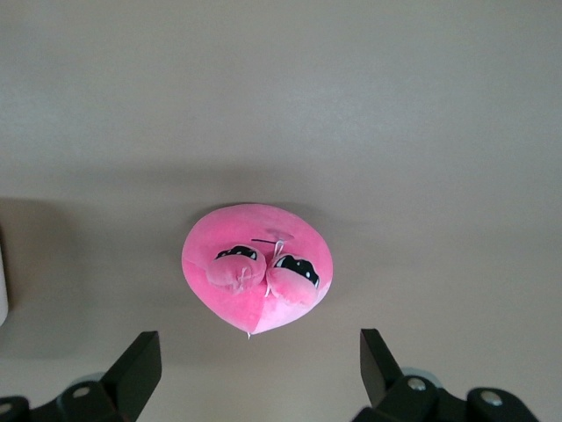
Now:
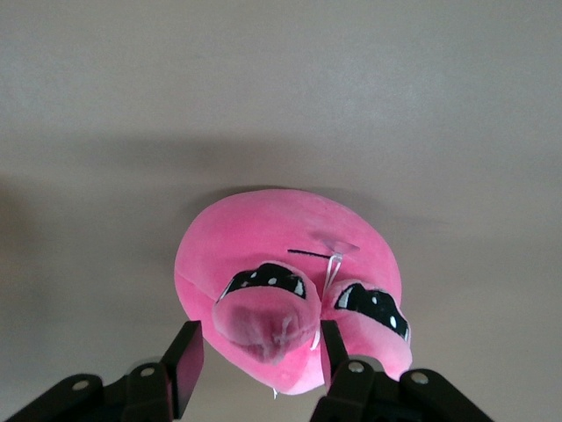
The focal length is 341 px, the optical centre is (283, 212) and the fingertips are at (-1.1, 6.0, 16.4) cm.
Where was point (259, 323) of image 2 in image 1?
[230, 272]
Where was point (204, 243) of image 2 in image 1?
[200, 238]
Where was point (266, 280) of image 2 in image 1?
[235, 252]
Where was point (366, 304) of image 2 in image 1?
[292, 265]
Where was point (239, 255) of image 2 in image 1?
[222, 243]
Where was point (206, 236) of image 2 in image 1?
[202, 234]
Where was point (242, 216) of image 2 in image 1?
[225, 220]
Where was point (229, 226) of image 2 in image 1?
[216, 227]
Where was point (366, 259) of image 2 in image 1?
[302, 245]
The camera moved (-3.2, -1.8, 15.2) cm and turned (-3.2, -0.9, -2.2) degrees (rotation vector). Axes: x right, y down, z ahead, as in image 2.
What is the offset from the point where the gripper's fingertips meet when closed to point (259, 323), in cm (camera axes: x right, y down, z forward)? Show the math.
Match in image 1: (230, 272)
Lens distortion: small
With the camera's turn undone = (230, 272) rotated by (3.2, 0.9, 2.2) degrees = (234, 250)
Shift in y = 250 - 323 = -73 px
Pixels from centre = 250 - 212 = 38 px
Depth = (focal length × move down - pixels from centre × move ahead) / shift = (341 × (-1.8) - 38 × 15.2) / (-73) = (-613.8 - 577.6) / (-73) = -1191.4 / (-73) = 16.3 cm
Right of the camera = (x - centre x) × depth / focal length = (259 - 283) × 16.3 / 341 = -1.1 cm
Down from the camera = (y - centre y) × depth / focal length = (323 - 212) × 16.3 / 341 = 5.3 cm
Offset = (right, down, depth) - fingertips = (-1.1, 5.3, 16.3) - (-1.1, 6.0, 16.4) = (0.0, -0.7, -0.1) cm
Between the fingers? yes
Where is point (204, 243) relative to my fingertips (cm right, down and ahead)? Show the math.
Match in image 1: (200, 238)
Lens distortion: small
With the camera's turn undone = (200, 238) rotated by (3.2, 0.9, 2.2) degrees = (205, 216)
Shift in y = 216 - 243 = -27 px
Pixels from centre = 216 - 212 = 4 px
Depth = (focal length × move down - pixels from centre × move ahead) / shift = (341 × (-1.8) - 4 × 15.2) / (-27) = (-613.8 - 60.8) / (-27) = -674.6 / (-27) = 25.0 cm
Right of the camera = (x - centre x) × depth / focal length = (204 - 283) × 25.0 / 341 = -5.8 cm
Down from the camera = (y - centre y) × depth / focal length = (243 - 212) × 25.0 / 341 = 2.3 cm
Offset = (right, down, depth) - fingertips = (-5.8, 2.3, 25.0) - (-1.1, 6.0, 16.4) = (-4.7, -3.7, 8.6) cm
Between the fingers? no
